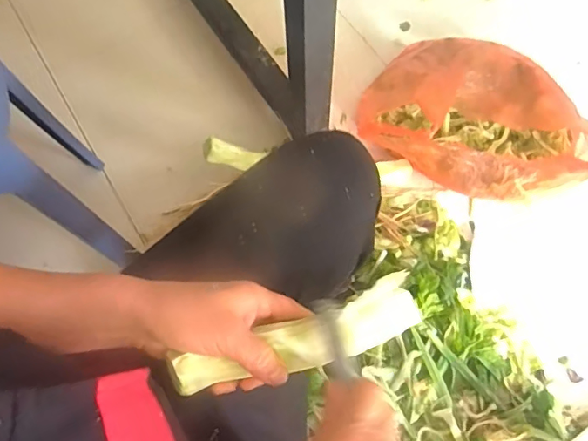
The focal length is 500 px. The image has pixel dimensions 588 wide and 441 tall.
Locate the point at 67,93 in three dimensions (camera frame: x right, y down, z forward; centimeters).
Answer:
(-45.7, -25.6, 102.4)

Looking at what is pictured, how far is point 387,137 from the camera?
86.1 centimetres

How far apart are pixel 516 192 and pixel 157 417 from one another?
755 mm

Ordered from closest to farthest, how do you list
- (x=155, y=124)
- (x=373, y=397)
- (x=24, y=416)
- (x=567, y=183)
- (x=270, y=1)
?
(x=24, y=416), (x=373, y=397), (x=567, y=183), (x=155, y=124), (x=270, y=1)

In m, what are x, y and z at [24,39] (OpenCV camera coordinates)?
(-0.569, -0.383, 1.074)

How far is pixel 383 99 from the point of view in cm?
87.4

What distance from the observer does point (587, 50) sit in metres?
1.04

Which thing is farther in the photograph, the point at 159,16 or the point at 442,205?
the point at 159,16

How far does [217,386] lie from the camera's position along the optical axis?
374 millimetres

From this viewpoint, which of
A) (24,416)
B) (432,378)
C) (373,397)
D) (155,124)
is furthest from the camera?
(155,124)

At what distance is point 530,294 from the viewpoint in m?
0.85

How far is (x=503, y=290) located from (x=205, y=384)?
0.65 m

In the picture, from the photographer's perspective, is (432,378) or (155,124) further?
(155,124)

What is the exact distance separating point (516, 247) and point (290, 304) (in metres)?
0.61

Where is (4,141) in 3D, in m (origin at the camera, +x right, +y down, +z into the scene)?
(-0.294, -0.080, 0.516)

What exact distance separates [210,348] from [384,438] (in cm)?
13.0

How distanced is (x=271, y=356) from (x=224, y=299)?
2.07 inches

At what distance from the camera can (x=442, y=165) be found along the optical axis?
87.0 cm

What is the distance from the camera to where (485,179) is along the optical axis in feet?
2.85

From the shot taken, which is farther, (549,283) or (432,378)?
(549,283)

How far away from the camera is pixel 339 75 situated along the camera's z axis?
3.826 ft

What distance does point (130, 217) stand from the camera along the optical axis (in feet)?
3.10

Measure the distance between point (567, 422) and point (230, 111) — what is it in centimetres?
79.4
